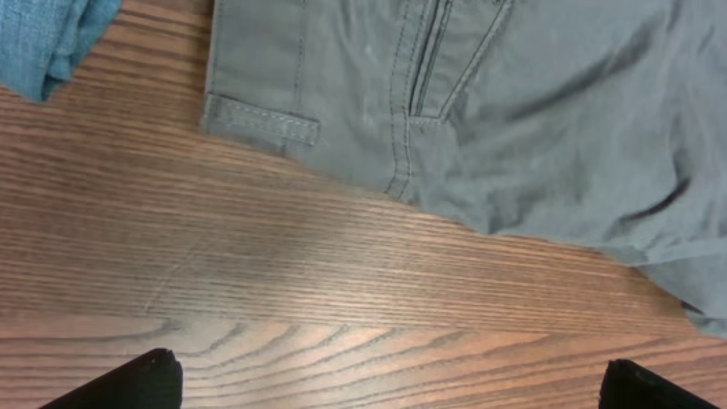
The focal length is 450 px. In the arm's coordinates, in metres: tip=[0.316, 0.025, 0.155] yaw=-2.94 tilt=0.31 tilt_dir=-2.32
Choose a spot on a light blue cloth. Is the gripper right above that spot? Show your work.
Light blue cloth: pixel (32, 14)
Going straight down, the gripper lands at: (318, 199)
Gap right in the image ≈ -0.100 m
Gap up in the image ≈ 0.084 m
Image right, in the arm's axes = (cos(yaw), sin(yaw)) = (cos(-2.94), sin(-2.94)) = (-0.980, -0.200)
Image up, in the arm's axes = (-sin(yaw), cos(yaw)) = (0.200, -0.980)
Move = gap right * image right + gap up * image up = -0.100 * (-0.980, -0.200) + 0.084 * (0.200, -0.980) = (0.115, -0.062) m
Target = tip + move = (0.316, 0.025) + (0.115, -0.062) = (0.431, -0.037) m
Length of the move = sqrt(0.115^2 + (-0.062)^2) = 0.131 m
Lined up (within 0.02 m)? 0.131 >= 0.02, so no
